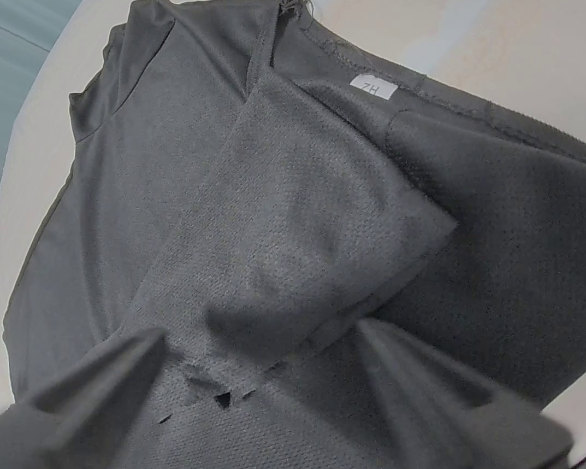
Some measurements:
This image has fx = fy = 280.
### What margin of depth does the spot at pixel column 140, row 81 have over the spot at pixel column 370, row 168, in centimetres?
10.5 cm.

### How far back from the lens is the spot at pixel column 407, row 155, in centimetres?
8.8 cm.

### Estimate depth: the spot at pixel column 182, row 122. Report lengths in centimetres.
16.0 cm.

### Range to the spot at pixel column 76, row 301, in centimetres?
19.4 cm.

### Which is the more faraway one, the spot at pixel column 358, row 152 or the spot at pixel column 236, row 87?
The spot at pixel column 236, row 87.

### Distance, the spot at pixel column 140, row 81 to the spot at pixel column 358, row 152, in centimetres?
21.0 cm.

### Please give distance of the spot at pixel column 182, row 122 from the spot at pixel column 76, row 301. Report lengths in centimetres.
17.2 cm.

